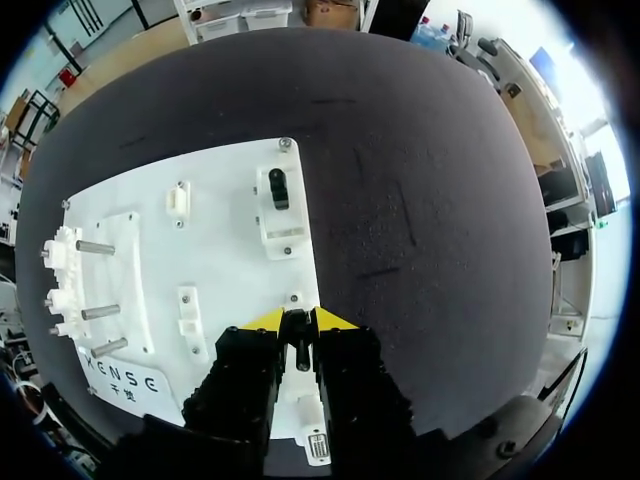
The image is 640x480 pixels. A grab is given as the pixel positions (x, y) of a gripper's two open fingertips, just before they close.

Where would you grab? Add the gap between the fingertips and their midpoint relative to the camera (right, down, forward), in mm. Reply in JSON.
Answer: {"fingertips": [[161, 204], [198, 203]], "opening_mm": 35, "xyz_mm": [-96, -22, 136]}

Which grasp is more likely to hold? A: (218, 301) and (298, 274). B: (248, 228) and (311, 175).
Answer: B

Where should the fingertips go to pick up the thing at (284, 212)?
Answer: [[245, 204], [318, 199]]

